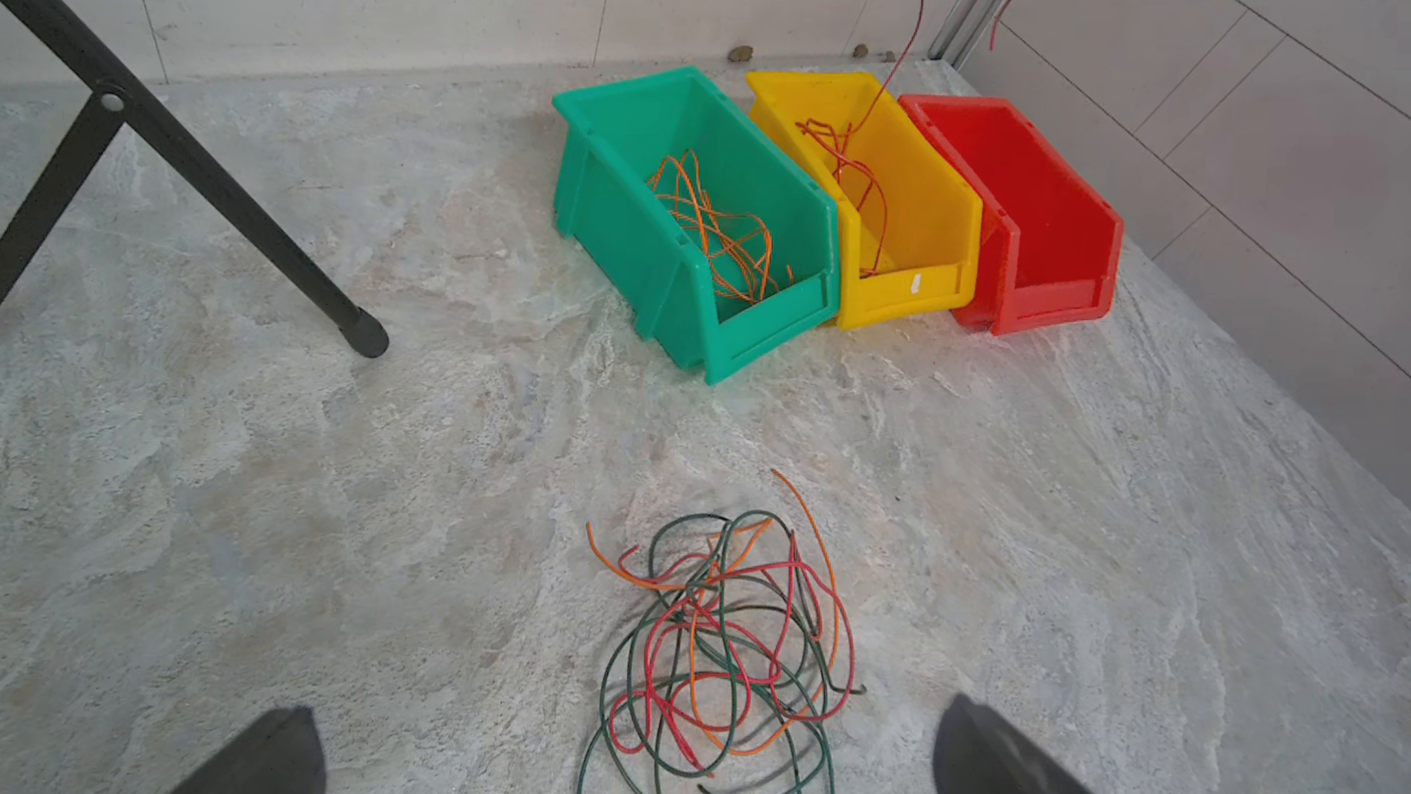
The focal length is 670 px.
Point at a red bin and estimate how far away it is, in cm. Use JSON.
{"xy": [1050, 225], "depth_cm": 51.9}
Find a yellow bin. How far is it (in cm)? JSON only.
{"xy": [923, 275], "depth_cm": 44.3}
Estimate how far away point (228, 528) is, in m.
0.292
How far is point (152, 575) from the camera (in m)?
0.274
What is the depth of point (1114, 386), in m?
0.502
